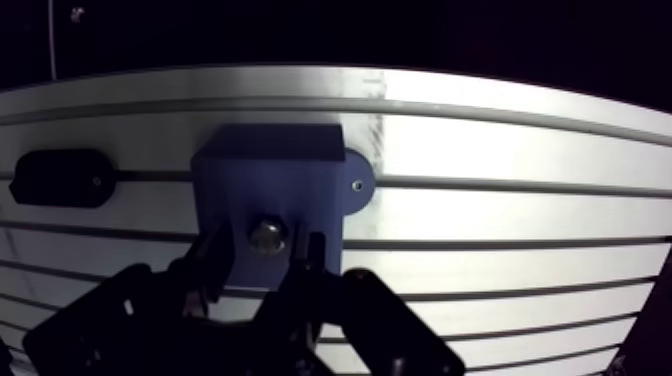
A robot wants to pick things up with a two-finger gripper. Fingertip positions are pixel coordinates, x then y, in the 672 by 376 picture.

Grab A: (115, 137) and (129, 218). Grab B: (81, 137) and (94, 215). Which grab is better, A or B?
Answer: B

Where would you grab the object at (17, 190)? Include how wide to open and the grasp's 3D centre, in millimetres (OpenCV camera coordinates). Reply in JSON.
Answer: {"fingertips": [[69, 139], [84, 210]], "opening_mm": 59, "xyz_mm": [-196, -17, 246]}

